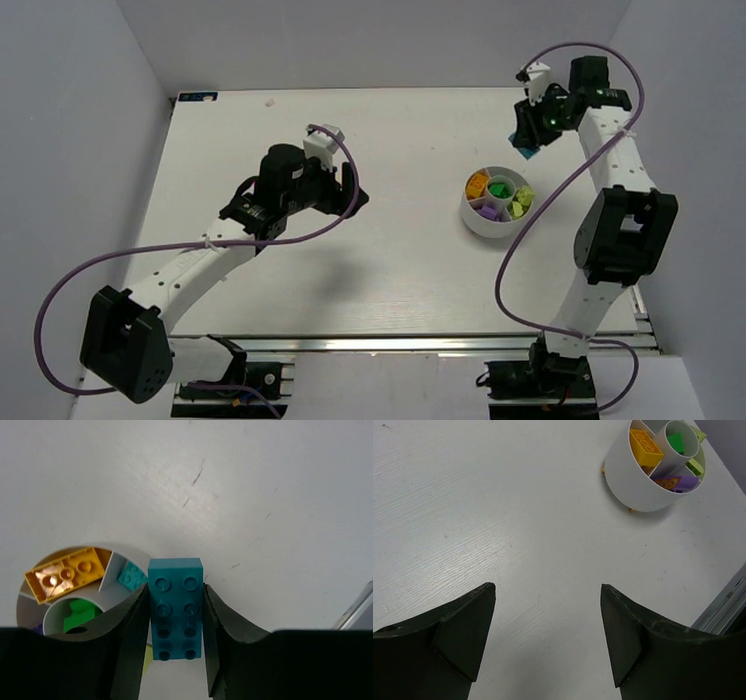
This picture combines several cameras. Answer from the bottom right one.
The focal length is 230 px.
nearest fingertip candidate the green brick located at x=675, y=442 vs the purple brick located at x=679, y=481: the purple brick
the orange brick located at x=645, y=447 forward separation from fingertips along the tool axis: 251 mm
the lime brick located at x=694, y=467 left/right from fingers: 224 mm right
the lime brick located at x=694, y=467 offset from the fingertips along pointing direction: 264 mm
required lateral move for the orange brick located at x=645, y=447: right
